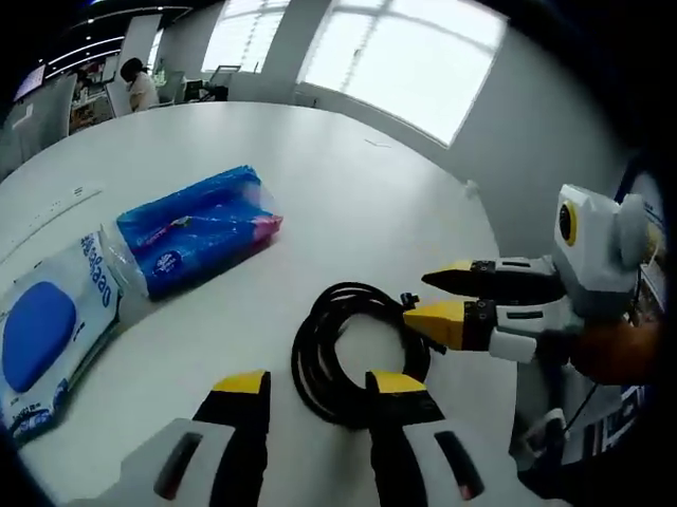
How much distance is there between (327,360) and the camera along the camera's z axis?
0.443ft

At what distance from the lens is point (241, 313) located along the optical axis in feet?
0.469

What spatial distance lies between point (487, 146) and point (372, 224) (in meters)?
1.725

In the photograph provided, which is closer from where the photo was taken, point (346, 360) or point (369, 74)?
point (346, 360)

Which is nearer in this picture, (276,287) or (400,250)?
(276,287)

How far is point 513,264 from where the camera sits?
0.142 meters

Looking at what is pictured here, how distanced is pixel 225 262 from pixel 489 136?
74.76 inches

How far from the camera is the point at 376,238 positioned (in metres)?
0.248

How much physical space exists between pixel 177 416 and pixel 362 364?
0.420ft

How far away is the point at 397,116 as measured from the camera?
1549 mm

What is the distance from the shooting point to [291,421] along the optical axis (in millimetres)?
106

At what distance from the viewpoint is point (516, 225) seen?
137.1 cm

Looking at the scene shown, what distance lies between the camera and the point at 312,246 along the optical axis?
208 millimetres

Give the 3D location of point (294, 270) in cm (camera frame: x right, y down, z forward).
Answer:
(-2.9, 0.5, 18.2)

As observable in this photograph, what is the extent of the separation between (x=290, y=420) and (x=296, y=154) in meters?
0.372

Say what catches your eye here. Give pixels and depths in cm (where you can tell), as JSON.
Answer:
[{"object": "white table", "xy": [348, 180], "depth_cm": 33.3}, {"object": "blue tissue pack", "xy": [196, 243], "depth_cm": 13.9}, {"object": "white power strip", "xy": [51, 211]}, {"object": "coiled black cable", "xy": [351, 343]}]

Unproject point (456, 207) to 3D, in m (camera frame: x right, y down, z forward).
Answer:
(0.292, -0.134, 0.448)

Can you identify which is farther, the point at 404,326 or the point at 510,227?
the point at 510,227
